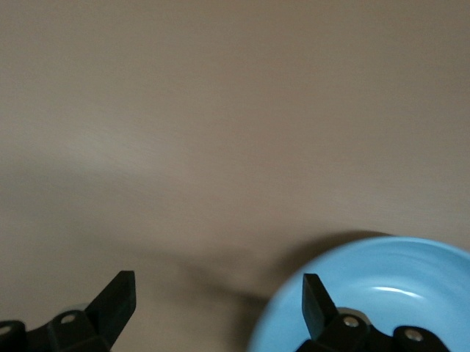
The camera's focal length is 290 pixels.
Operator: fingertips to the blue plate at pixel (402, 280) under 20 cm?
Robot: Yes
